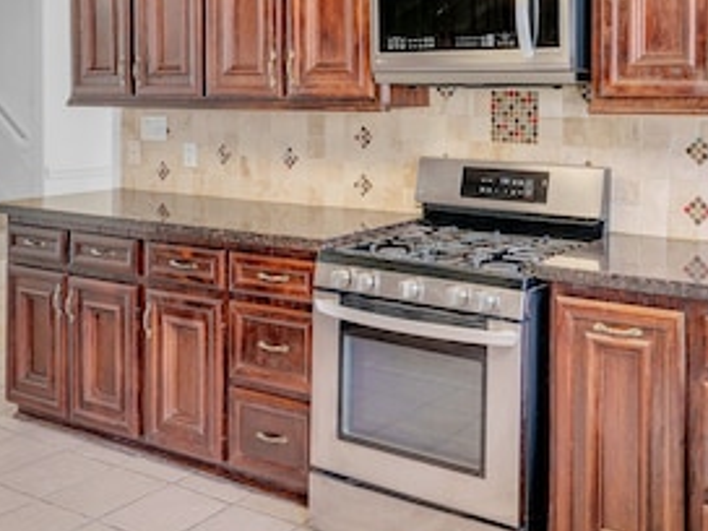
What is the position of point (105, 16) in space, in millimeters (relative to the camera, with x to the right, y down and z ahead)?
(-1024, -1052, 4087)

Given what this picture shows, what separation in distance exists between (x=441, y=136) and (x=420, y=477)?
4.23 feet

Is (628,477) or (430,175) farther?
(430,175)

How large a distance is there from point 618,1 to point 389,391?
135cm

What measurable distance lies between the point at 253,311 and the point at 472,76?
1089 mm

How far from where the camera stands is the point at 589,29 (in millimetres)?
2717

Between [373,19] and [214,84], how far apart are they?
854 millimetres

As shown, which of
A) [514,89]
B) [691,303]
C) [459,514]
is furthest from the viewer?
[514,89]

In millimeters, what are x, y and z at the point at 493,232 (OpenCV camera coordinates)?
(483, -112, 3167)

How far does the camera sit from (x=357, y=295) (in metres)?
2.83

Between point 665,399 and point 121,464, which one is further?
point 121,464

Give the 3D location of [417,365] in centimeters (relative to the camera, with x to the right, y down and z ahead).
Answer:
(19, 29, 274)

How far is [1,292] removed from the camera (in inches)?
283

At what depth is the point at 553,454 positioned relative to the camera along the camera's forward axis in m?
2.57

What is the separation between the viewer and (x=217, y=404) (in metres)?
3.43

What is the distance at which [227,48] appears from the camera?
3658 millimetres

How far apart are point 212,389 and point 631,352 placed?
1.62 m

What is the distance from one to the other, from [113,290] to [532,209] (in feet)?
5.35

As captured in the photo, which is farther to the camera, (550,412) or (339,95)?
(339,95)

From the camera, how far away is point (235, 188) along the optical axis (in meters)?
4.16

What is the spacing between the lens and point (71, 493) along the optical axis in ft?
11.5

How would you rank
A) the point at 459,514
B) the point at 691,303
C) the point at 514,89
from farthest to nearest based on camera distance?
the point at 514,89 → the point at 459,514 → the point at 691,303

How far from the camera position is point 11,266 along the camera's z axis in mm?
4097
